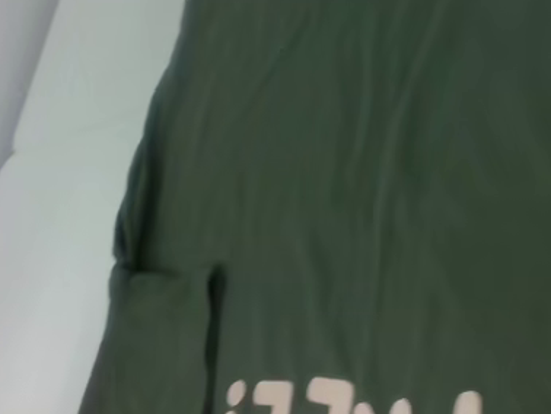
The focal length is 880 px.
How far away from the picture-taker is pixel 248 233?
52.5 cm

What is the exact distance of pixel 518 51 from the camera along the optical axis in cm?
41.1

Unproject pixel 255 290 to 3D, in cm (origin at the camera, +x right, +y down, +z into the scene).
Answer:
(-1.1, 4.7, 50.0)

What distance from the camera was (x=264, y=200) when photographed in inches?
20.65

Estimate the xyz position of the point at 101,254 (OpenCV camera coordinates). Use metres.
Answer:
(-0.130, 0.035, 0.665)

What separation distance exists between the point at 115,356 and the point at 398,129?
0.239 meters

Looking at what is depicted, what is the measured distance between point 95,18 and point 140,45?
0.132 m

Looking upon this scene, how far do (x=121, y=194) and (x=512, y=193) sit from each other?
1.201 feet

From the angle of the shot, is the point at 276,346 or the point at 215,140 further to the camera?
the point at 215,140

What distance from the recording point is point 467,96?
42.6 cm

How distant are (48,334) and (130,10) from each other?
30.0cm

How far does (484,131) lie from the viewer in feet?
1.343

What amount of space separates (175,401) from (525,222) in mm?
238

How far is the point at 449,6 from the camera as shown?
46.1 cm

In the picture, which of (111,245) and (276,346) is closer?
(276,346)

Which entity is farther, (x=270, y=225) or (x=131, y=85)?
(x=131, y=85)

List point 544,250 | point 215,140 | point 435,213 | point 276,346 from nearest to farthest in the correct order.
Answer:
point 544,250 → point 435,213 → point 276,346 → point 215,140

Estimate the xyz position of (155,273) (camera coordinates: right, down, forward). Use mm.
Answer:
(-78, 43, 579)

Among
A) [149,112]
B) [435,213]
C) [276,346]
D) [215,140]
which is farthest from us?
[149,112]

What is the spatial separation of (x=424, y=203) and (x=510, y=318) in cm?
8.1

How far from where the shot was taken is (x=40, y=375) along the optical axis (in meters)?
0.675

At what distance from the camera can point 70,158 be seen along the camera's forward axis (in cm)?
77.8

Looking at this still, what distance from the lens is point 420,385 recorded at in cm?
38.6
